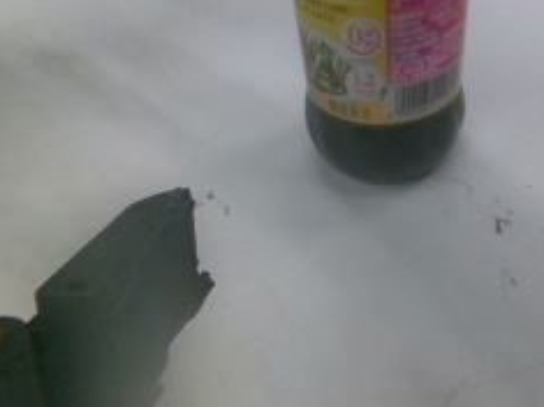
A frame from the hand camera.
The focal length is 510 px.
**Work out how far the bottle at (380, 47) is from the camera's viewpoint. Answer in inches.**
6.0 in

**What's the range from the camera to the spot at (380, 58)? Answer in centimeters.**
15.6 cm

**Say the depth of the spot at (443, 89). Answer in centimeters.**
17.0 cm

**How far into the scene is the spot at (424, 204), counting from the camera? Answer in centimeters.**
19.5 cm

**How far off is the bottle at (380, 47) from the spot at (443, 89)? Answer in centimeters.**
3.2 cm

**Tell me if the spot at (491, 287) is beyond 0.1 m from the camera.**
yes

